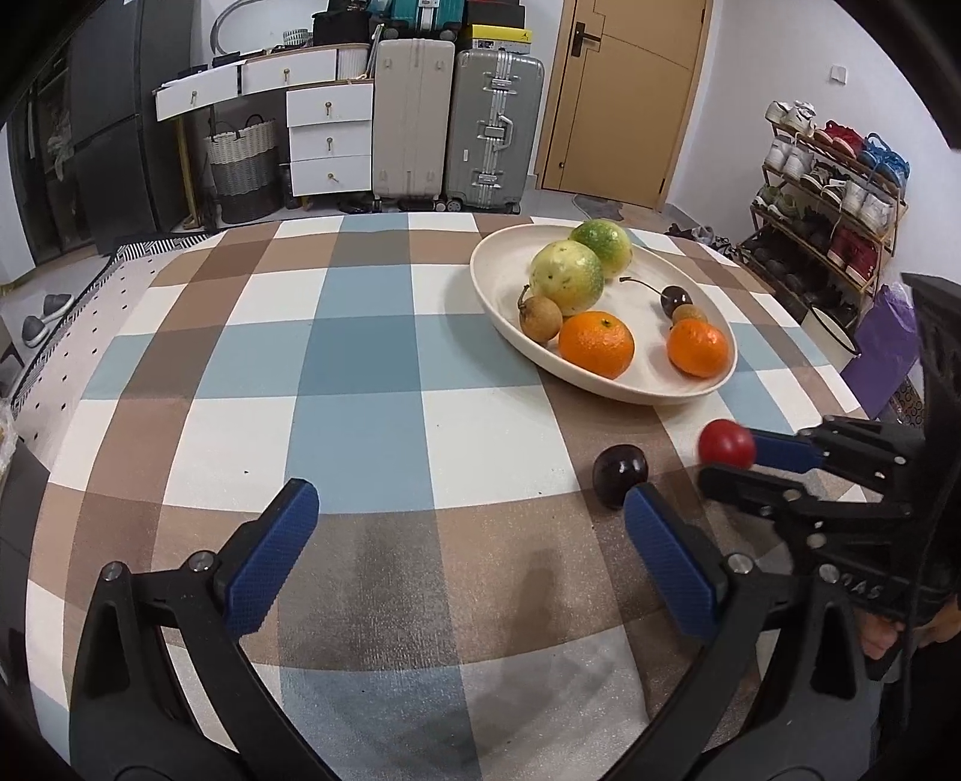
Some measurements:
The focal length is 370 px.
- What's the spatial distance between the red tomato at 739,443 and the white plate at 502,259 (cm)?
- approximately 23.6 centimeters
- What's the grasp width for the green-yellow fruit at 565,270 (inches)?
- approximately 2.1 inches
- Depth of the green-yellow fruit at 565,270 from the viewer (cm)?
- approximately 23.7 centimeters
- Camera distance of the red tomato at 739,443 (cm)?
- approximately 15.5 centimeters
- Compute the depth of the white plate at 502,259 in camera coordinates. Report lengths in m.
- approximately 0.309 meters
